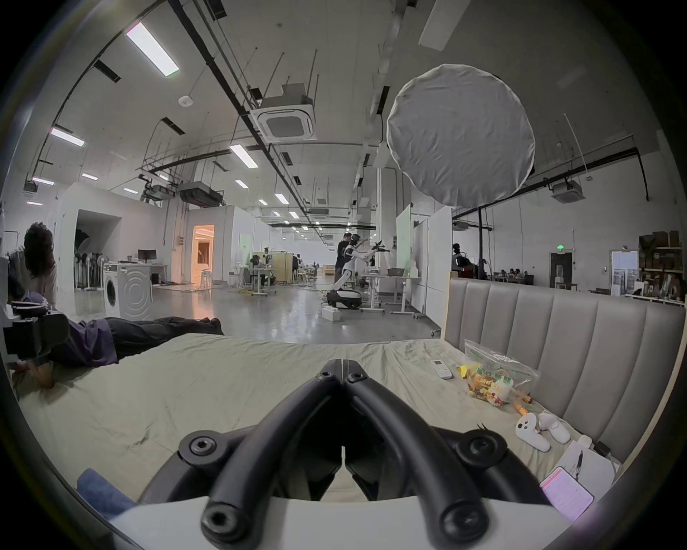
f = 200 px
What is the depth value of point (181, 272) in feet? That's 19.7 feet.
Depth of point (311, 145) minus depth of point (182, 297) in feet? Approximately 5.3 feet.
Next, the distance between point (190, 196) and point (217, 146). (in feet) roughly 6.9 feet
